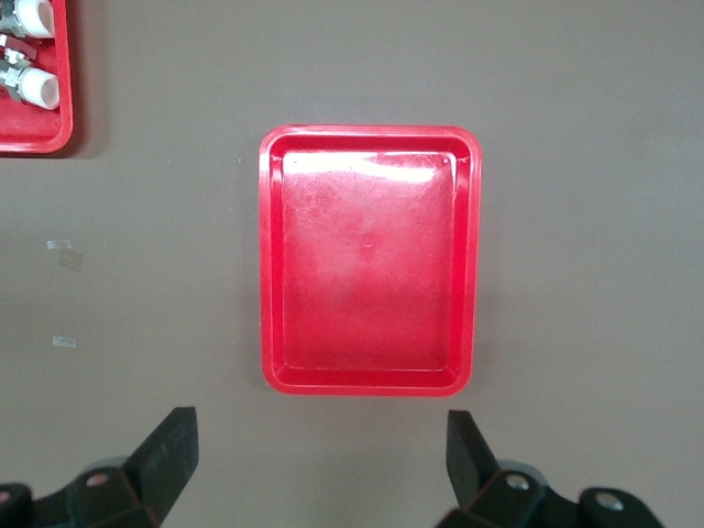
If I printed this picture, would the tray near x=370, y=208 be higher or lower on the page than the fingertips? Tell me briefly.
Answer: In the picture, the tray near x=370, y=208 appears higher than the fingertips.
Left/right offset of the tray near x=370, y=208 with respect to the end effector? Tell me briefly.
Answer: Roughly 3.4 cm to the right.
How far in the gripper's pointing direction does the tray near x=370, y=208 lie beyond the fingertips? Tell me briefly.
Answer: 38.7 cm ahead.
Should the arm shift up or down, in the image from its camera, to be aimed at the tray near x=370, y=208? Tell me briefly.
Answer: Up from the camera's view.
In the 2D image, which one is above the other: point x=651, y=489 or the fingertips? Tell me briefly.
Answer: In the 2D image, the fingertips are above point x=651, y=489.
